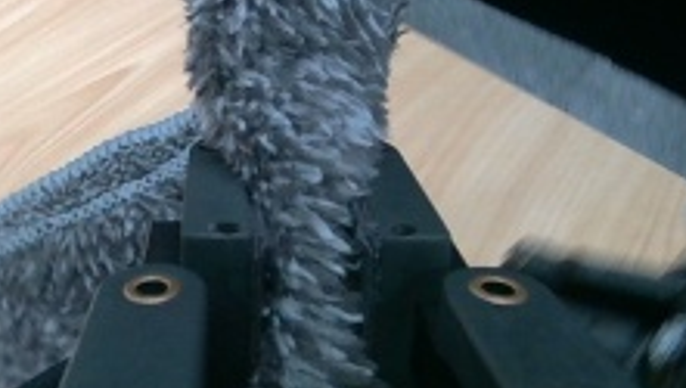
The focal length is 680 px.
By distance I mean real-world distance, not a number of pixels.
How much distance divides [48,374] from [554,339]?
2.16 inches

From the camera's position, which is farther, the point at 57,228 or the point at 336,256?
the point at 57,228

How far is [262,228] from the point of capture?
9.3cm

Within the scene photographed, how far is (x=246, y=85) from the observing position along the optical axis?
0.097 meters

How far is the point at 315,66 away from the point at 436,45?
0.344 meters

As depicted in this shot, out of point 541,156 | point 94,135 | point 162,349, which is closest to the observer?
point 162,349

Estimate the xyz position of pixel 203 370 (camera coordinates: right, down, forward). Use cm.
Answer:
(-1.4, 1.7, 6.4)

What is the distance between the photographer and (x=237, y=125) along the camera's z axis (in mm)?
98

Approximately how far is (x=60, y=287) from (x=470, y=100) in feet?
1.052

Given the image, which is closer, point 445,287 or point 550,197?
point 445,287

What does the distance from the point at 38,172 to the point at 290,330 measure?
0.838 feet

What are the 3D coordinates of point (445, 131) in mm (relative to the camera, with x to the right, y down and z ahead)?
(54, -34, 380)

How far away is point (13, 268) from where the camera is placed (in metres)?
0.116

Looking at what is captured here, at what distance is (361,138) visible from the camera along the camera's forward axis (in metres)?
0.100

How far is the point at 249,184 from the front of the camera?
0.096 metres

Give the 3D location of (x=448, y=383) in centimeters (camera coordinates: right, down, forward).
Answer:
(1.2, 2.2, 7.9)

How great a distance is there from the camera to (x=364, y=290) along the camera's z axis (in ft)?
0.297

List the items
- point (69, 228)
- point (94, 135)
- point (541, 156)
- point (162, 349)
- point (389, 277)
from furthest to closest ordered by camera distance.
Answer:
point (541, 156), point (94, 135), point (69, 228), point (389, 277), point (162, 349)

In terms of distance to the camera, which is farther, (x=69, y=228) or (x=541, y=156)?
(x=541, y=156)

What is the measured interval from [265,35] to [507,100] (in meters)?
0.328

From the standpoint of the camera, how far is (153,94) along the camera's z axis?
0.353 meters

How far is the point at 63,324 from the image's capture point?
11.1 cm

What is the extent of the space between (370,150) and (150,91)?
0.279m
